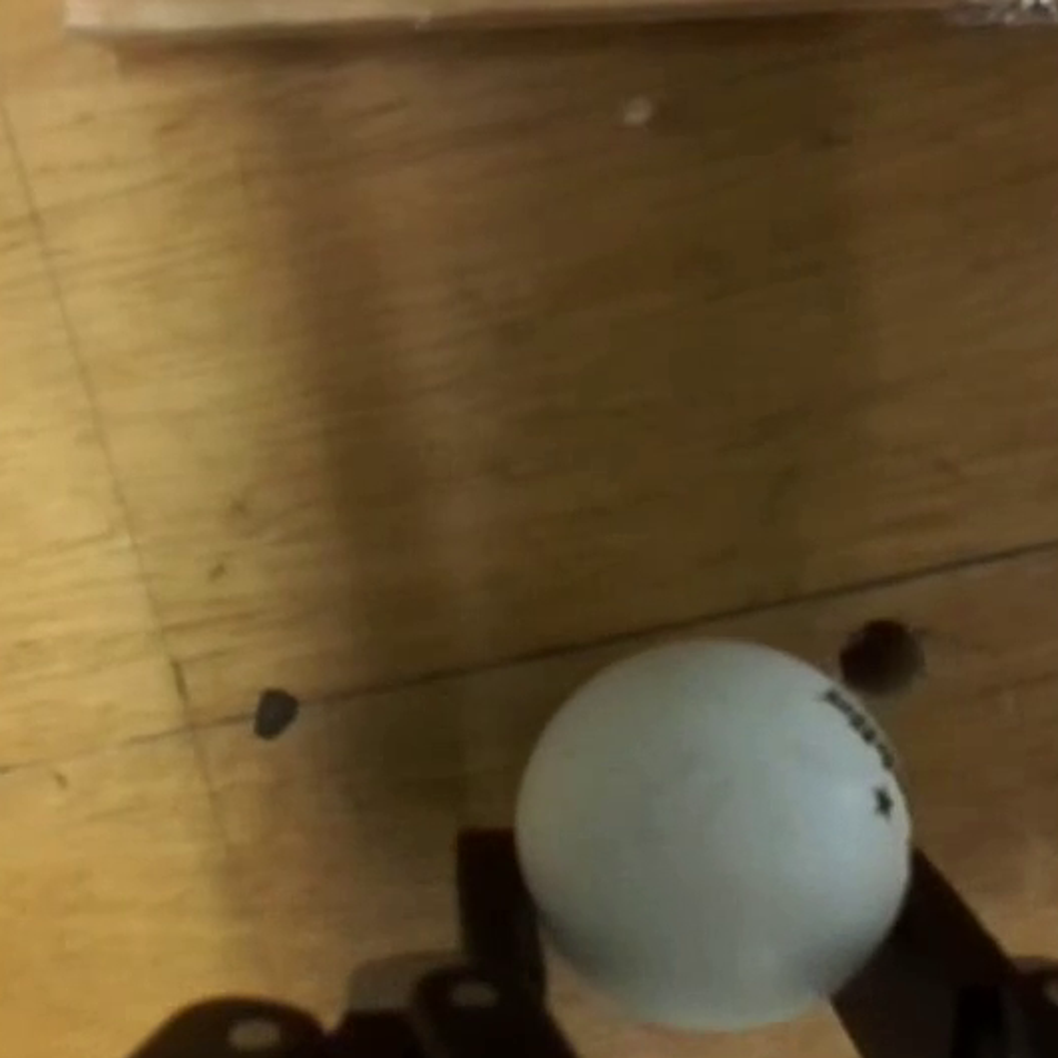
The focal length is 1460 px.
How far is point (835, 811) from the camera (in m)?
0.14
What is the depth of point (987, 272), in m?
0.15
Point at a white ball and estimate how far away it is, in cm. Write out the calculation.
Position in the image: (713, 831)
Edges: (660, 646), (767, 1023)
Size in pixels = sqrt((767 - 660)**2 + (1023 - 646)**2) = 392 px
Actual size ~ 4.0 cm
Distance = focal length * actual size / size in pixels = 1460 * 4.0 / 392 = 14.9 cm
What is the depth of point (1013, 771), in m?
0.17
